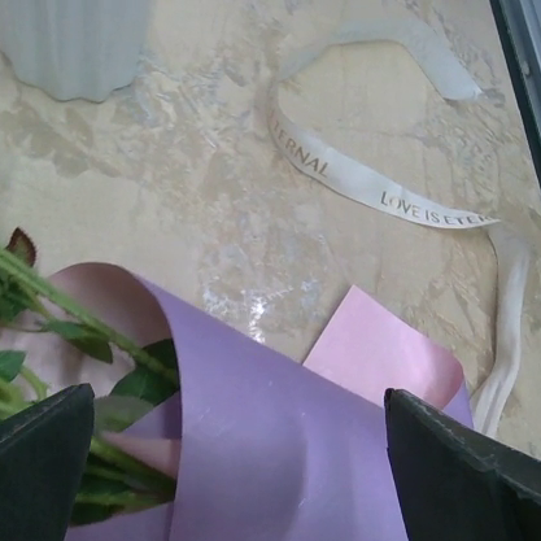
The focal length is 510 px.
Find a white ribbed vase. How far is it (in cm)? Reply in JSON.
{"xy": [73, 48], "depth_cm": 26.8}
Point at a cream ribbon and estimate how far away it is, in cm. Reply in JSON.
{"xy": [339, 171], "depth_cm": 34.2}
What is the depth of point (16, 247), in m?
0.249
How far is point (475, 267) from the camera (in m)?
0.371
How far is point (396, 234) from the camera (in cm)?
35.6
